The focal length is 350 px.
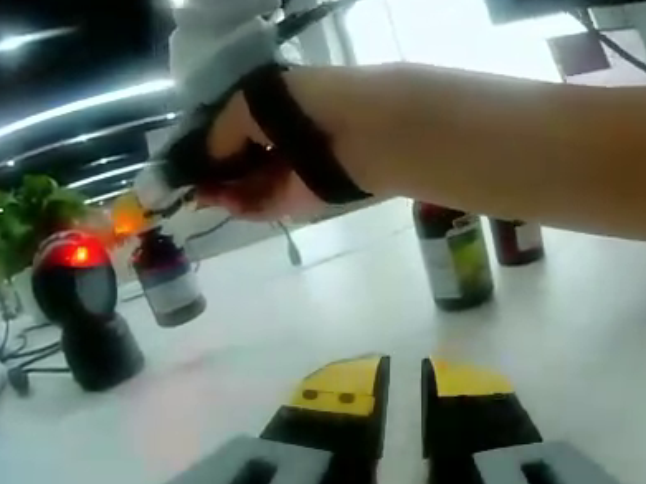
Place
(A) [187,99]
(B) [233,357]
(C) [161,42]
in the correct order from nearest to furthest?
(A) [187,99]
(B) [233,357]
(C) [161,42]

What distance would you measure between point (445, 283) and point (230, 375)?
0.572 feet

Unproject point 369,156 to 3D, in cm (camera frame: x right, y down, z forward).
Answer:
(1.8, -3.4, 13.7)

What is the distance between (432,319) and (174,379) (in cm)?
21.9

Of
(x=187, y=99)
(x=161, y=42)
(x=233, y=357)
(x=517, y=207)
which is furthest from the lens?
(x=161, y=42)

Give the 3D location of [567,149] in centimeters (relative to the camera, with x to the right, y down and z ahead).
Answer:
(8.9, -3.3, 10.2)

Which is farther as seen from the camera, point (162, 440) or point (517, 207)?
point (162, 440)

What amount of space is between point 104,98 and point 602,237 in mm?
4117

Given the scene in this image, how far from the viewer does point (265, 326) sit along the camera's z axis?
1.110 ft

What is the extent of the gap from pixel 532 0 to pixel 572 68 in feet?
0.819

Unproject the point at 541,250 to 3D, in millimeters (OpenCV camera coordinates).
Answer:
(188, 10, 263)

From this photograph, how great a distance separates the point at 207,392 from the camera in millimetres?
232

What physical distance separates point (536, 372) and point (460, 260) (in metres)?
0.095

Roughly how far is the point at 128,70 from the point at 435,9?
116.33 inches

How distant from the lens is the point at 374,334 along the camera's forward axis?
0.827 ft

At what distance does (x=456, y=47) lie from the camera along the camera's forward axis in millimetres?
1382

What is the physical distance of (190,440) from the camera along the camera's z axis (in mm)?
178

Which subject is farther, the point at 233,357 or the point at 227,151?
the point at 233,357

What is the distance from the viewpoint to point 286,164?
16.7cm

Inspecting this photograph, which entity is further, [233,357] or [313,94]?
[233,357]

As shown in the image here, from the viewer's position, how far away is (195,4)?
0.148 metres

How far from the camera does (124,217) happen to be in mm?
217

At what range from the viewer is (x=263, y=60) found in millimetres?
155
